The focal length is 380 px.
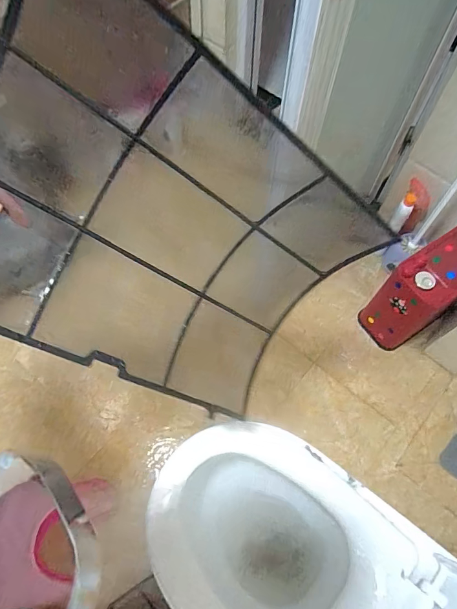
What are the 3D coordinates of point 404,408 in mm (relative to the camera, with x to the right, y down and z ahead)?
(526, 318, 1107)

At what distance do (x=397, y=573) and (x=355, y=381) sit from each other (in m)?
0.629

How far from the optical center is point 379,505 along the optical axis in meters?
0.634

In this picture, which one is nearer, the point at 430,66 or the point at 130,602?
the point at 130,602

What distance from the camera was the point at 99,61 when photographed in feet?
1.211

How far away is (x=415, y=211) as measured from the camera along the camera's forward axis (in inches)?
50.84

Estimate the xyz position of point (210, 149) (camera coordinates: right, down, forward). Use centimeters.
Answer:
(-1.9, -16.6, 43.3)

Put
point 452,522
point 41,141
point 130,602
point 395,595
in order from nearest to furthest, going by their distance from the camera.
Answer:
point 41,141 < point 395,595 < point 130,602 < point 452,522

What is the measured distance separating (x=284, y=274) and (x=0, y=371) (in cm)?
101.1

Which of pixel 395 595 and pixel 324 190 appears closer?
pixel 324 190

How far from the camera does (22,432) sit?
108.8 cm

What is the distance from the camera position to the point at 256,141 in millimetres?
415

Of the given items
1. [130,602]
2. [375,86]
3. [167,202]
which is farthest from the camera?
[375,86]

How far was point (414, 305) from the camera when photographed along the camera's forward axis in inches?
39.10

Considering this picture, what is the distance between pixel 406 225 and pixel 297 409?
2.397ft

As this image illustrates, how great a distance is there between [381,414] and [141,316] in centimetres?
78.0

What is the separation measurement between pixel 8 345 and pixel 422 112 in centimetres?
139.5

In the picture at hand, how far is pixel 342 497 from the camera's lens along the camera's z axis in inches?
24.89

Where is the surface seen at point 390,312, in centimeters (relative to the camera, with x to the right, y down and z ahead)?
(48.2, 3.1, 112.7)

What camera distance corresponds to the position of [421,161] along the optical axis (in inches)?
47.46

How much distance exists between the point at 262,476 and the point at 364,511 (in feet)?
0.723

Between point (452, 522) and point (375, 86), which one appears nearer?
point (452, 522)

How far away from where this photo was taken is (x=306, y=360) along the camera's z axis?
118.5cm
